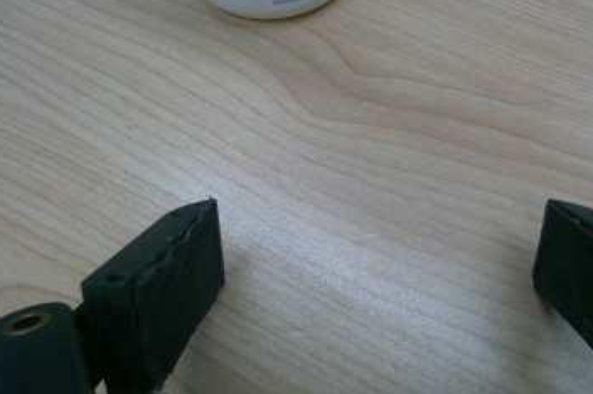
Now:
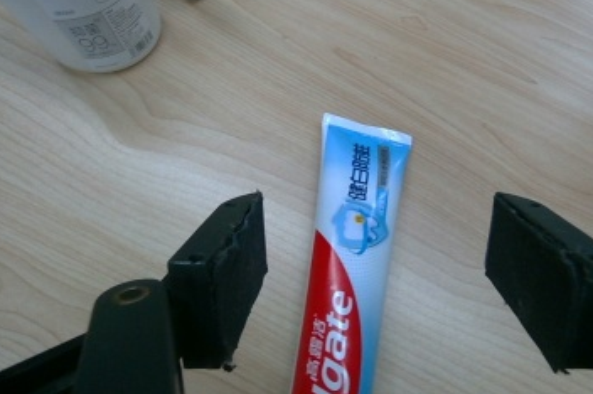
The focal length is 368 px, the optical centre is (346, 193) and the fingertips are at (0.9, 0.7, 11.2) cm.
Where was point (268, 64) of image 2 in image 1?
[518, 2]
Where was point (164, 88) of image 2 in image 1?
[368, 36]
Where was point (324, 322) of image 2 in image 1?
out of view
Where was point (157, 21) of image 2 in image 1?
out of view
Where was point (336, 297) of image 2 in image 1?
out of view
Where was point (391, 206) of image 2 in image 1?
out of view
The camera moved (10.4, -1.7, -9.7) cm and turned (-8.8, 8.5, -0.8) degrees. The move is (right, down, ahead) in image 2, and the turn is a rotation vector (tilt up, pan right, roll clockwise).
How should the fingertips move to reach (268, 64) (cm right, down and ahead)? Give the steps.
Same point in image 1: (518, 2)
Lens distortion: small
With the camera's turn undone = (518, 2) rotated by (8.8, -8.5, 0.8) degrees = (471, -60)
Disparity in x = 471 - 268 = 203 px
Pixels from centre = 471 - 346 = 125 px
Depth = (focal length · move right - pixels from centre · move ahead) / disparity = (368 · 10.4 - 125 · (-9.7)) / 203 = (3827.2 - (-1212.5)) / 203 = 5039.7 / 203 = 24.8 cm
Right of the camera = (x - centre x) · depth / focal length = (268 - 346) · 24.8 / 368 = -5.3 cm
Down from the camera = (y - centre y) · depth / focal length = (64 - 193) · 24.8 / 368 = -8.7 cm
From the fingertips = (right, down, depth) - fingertips = (-5.3, -8.7, 24.8) - (0.9, 0.7, 11.2) = (-6.2, -9.4, 13.6) cm
Is that point where the fingertips would close? no
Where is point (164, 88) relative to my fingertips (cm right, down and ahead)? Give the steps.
Same point in image 1: (368, 36)
Lens distortion: small
With the camera's turn undone = (368, 36) rotated by (8.8, -8.5, 0.8) degrees = (316, -37)
Disparity in x = 316 - 164 = 152 px
Pixels from centre = 316 - 346 = -30 px
Depth = (focal length · move right - pixels from centre · move ahead) / disparity = (368 · 10.4 - (-30) · (-9.7)) / 152 = (3827.2 - 291) / 152 = 3536.2 / 152 = 23.3 cm
Right of the camera = (x - centre x) · depth / focal length = (164 - 346) · 23.3 / 368 = -11.5 cm
Down from the camera = (y - centre y) · depth / focal length = (88 - 193) · 23.3 / 368 = -6.6 cm
From the fingertips = (right, down, depth) - fingertips = (-11.5, -6.6, 23.3) - (0.9, 0.7, 11.2) = (-12.4, -7.3, 12.1) cm
Is that point where the fingertips would close? no
